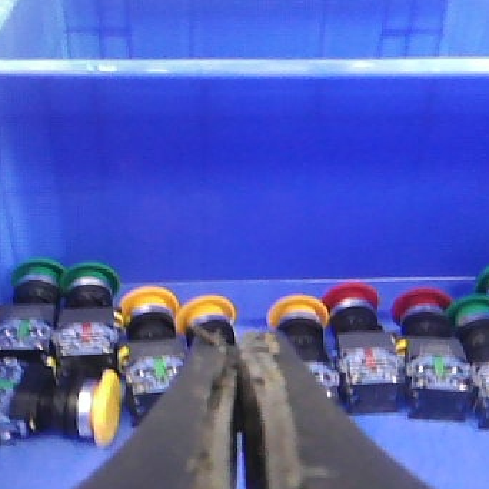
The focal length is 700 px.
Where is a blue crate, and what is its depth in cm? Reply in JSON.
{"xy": [102, 2], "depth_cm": 69.6}
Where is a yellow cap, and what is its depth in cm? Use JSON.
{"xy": [106, 401], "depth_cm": 36.5}
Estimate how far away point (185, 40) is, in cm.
71.6
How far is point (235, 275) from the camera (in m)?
0.490
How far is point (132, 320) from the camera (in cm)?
42.0
